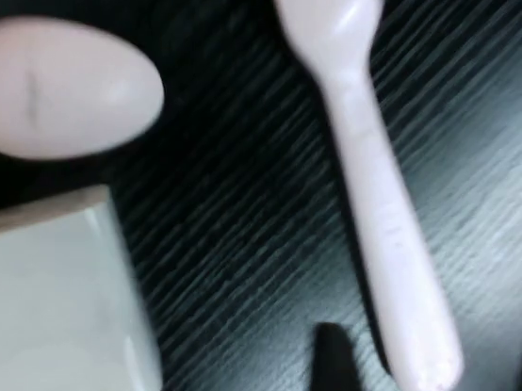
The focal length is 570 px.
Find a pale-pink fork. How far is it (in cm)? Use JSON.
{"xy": [381, 199], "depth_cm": 16.4}
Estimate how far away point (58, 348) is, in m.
0.133
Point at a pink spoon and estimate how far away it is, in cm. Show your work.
Pixel: (52, 85)
Edges: (41, 18), (41, 160)
Size in the image = 160 - 18 = 142 px
Physical size ≈ 3.4 cm
Distance from the camera = focal length · physical size / size in the image = 570 · 3.4 / 142 = 13.6 cm
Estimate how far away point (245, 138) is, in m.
0.155
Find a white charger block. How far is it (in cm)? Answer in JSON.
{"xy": [33, 312], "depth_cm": 13.0}
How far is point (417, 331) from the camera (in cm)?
16.3
